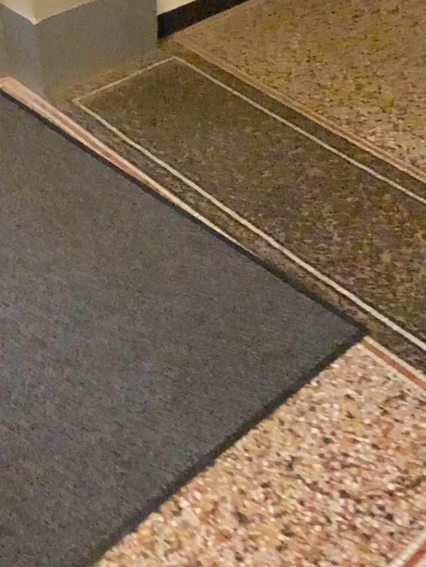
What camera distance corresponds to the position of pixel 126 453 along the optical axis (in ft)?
5.79

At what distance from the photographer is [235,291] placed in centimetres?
215

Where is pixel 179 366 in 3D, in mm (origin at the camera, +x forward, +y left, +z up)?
(1951, 82, -203)

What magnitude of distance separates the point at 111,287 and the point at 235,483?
0.67 meters

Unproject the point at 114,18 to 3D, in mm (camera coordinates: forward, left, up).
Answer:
(2886, 354, 958)

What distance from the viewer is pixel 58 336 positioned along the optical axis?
2.01 metres

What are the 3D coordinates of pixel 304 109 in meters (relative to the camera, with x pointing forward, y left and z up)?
(2.83, -0.32, 0.61)

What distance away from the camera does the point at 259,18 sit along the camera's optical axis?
3.32 m

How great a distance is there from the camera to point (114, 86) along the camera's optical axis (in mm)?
2883

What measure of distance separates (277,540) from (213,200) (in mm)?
1127

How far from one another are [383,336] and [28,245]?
1005 mm

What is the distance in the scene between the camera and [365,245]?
91.3 inches

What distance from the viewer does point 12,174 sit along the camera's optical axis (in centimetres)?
250

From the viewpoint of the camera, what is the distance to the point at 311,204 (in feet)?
8.05

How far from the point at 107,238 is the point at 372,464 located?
3.23 ft

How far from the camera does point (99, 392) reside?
6.19ft
